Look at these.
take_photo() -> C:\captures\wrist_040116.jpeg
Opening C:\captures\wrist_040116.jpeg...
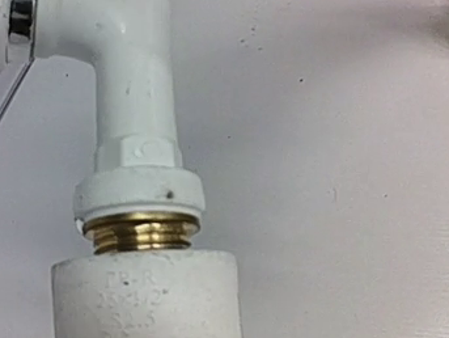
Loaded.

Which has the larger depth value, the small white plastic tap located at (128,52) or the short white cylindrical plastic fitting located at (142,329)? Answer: When the small white plastic tap located at (128,52) and the short white cylindrical plastic fitting located at (142,329) are compared by camera distance, the farther is the small white plastic tap.
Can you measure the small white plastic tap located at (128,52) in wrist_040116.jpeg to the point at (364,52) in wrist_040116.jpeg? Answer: In the real scene, the small white plastic tap located at (128,52) in wrist_040116.jpeg and the point at (364,52) in wrist_040116.jpeg are separated by 49.4 centimetres, point to point.
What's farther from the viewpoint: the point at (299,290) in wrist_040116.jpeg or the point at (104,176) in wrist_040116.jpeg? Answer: Depth comparison of the point at (299,290) in wrist_040116.jpeg and the point at (104,176) in wrist_040116.jpeg: the farther is the point at (299,290) in wrist_040116.jpeg.
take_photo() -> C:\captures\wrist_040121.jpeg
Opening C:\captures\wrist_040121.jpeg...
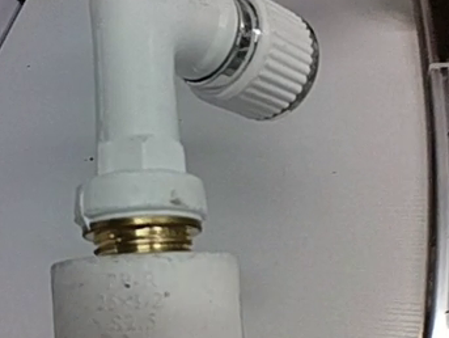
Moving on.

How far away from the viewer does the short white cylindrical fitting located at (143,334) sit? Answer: Measured from the camera, the short white cylindrical fitting located at (143,334) is 6.6 centimetres away.
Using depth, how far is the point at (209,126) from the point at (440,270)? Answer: The point at (209,126) and the point at (440,270) sit about 29.3 centimetres from each other.
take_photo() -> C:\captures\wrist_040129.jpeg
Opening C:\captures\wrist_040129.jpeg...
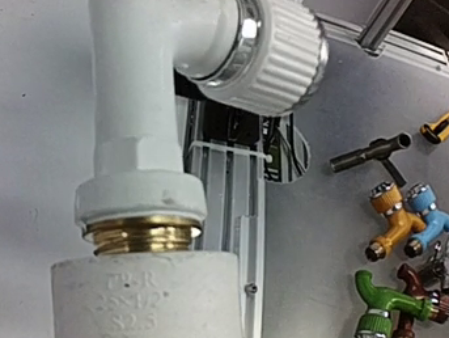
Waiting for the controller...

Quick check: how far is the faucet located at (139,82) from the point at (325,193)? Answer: The actual distance between the faucet located at (139,82) and the point at (325,193) is close to 48.8 centimetres.
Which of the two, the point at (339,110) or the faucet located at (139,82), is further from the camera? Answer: Depth comparison of the point at (339,110) and the faucet located at (139,82): the farther is the point at (339,110).
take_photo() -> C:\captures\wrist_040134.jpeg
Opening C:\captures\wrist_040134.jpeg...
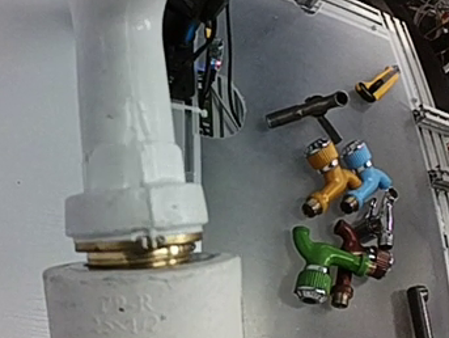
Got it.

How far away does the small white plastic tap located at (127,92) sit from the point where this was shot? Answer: Along the camera's viewing axis, the small white plastic tap located at (127,92) is 8.8 centimetres out.
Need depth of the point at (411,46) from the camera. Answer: The point at (411,46) has a depth from the camera of 86.3 centimetres.
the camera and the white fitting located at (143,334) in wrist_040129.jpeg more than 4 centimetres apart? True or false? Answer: True.
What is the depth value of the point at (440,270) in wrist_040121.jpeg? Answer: The range from the camera to the point at (440,270) in wrist_040121.jpeg is 35.9 centimetres.
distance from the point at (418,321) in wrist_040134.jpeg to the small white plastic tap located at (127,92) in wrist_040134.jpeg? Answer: The point at (418,321) in wrist_040134.jpeg and the small white plastic tap located at (127,92) in wrist_040134.jpeg sit about 57.5 centimetres from each other.
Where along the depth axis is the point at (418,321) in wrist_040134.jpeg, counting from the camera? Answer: The z-distance from the camera to the point at (418,321) in wrist_040134.jpeg is 54.0 centimetres.
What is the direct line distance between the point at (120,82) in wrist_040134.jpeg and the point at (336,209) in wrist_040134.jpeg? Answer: Measured in 3D, the distance from the point at (120,82) in wrist_040134.jpeg to the point at (336,209) in wrist_040134.jpeg is 50.9 centimetres.
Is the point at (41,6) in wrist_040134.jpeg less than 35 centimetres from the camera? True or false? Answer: False.
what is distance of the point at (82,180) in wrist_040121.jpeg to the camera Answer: The point at (82,180) in wrist_040121.jpeg sits 53.4 centimetres from the camera.
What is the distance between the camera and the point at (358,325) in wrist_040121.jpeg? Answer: From the lens, the point at (358,325) in wrist_040121.jpeg is about 37.1 centimetres away.
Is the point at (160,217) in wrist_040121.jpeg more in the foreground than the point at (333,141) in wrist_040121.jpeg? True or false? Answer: True.
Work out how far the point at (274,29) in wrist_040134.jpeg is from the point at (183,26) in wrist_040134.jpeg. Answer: The point at (183,26) in wrist_040134.jpeg lies at a distance from the point at (274,29) in wrist_040134.jpeg of about 20.5 centimetres.
